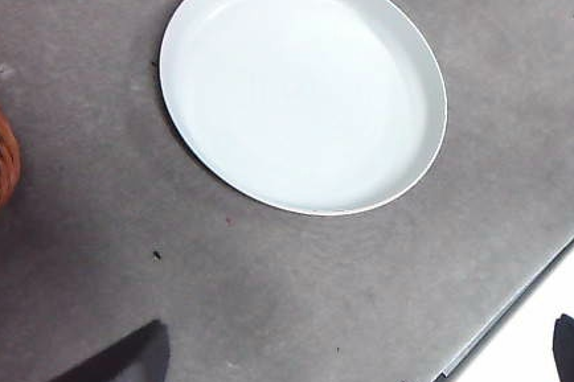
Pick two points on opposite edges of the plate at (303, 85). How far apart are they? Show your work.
Real size: about 18.7 cm
Opposite edges: (169, 21), (436, 155)
Apparent size = sqrt((436 - 169)^2 + (155 - 21)^2) = 299 px
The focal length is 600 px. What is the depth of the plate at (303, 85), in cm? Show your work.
Depth = focal length * real size / apparent size = 600 * 18.7 / 299 = 37.5 cm
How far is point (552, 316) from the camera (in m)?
0.391
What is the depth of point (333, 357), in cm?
33.6
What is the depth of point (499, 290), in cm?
38.7
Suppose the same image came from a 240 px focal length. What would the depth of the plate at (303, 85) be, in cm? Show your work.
Depth = focal length * real size / apparent size = 240 * 18.7 / 299 = 15.0 cm
